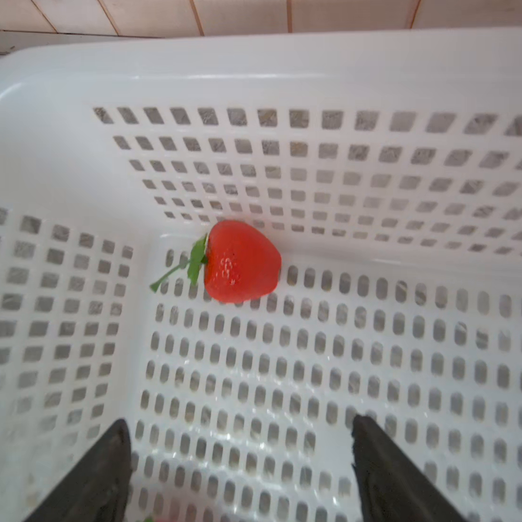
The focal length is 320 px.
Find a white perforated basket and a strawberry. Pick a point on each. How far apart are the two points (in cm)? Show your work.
White perforated basket: pixel (477, 181), depth ≈ 11.5 cm
Strawberry: pixel (240, 258), depth ≈ 15.4 cm
Offset in the image plane ≈ 9.0 cm
Depth offset = 15.4 - 11.5 = 3.9 cm
Distance = sqrt(offset in the image plane^2 + depth offset^2) = sqrt(9.0^2 + 3.9^2) = 9.8 cm
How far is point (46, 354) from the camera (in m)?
0.147
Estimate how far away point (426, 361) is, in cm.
16.8
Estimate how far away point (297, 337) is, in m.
0.185
